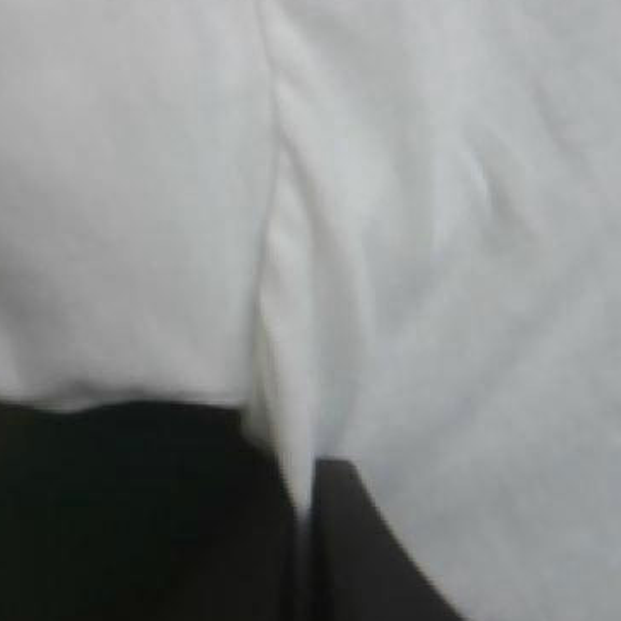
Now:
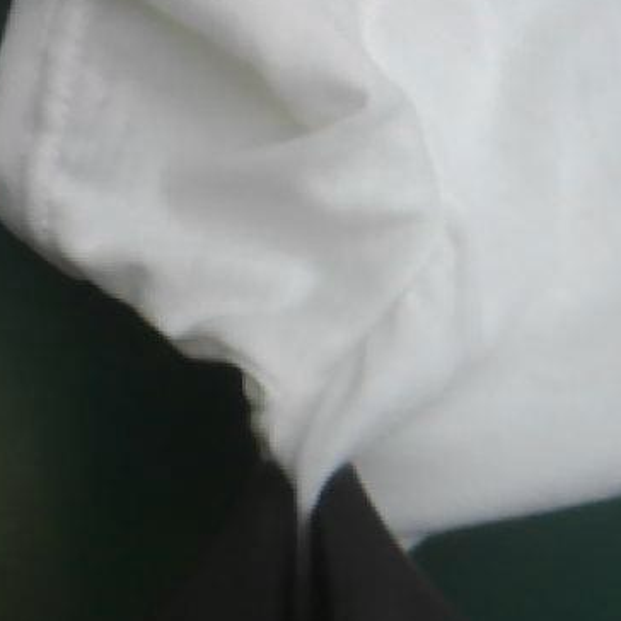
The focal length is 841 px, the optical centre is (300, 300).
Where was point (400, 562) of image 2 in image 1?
on the gripper
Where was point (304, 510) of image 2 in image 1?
on the gripper
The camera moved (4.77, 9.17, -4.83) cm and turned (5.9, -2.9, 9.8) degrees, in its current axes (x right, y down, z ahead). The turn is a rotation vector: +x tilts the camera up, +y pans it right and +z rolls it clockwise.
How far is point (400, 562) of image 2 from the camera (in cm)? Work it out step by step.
In image 1: it moves with the camera, so can't triangulate
Depth ~ 8.9 cm
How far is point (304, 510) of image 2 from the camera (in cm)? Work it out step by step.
In image 1: it moves with the camera, so can't triangulate
Depth ~ 10.1 cm
